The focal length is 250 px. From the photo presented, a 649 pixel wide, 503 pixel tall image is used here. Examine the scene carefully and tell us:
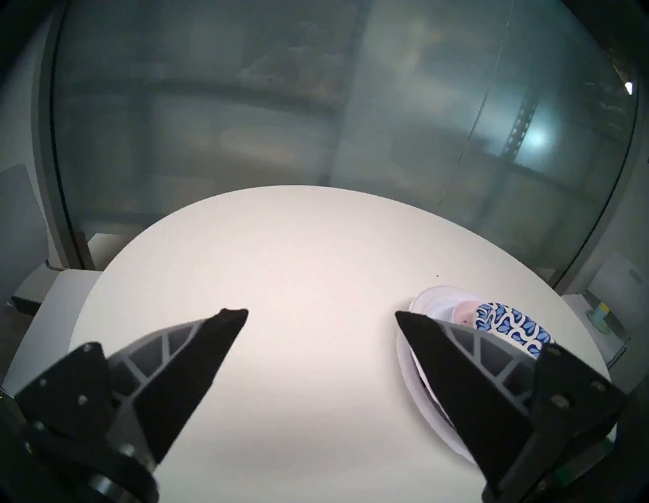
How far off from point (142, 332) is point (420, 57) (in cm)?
89.7

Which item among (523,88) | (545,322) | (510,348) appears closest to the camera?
(510,348)

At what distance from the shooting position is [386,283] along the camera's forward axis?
1.347 feet

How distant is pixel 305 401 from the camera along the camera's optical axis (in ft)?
0.73

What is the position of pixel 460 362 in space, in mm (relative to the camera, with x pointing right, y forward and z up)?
(42, 70, -34)

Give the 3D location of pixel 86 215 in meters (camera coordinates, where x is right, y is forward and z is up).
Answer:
(-0.835, 0.729, 0.121)

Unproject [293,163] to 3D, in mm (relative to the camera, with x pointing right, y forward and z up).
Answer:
(-94, 775, 275)

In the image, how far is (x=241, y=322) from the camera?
0.10 m

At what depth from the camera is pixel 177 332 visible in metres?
0.08

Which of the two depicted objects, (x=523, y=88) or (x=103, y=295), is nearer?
(x=103, y=295)

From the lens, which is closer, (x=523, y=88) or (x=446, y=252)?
(x=446, y=252)

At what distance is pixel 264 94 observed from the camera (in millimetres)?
644

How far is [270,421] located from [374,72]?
2.685 ft

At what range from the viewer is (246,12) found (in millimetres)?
511

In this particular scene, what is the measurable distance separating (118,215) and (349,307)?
2.882ft

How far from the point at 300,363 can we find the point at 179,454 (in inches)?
5.45

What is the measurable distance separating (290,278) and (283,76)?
57.8cm

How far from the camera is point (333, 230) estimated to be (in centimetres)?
52.0

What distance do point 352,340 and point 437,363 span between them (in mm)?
229

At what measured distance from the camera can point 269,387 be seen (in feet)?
0.75

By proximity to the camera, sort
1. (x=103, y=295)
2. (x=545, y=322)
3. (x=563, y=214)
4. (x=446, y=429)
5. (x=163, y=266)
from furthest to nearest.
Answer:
(x=563, y=214) > (x=545, y=322) > (x=163, y=266) > (x=103, y=295) > (x=446, y=429)

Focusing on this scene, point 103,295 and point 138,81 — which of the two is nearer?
point 103,295

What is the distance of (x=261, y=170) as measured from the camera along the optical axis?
0.77 meters
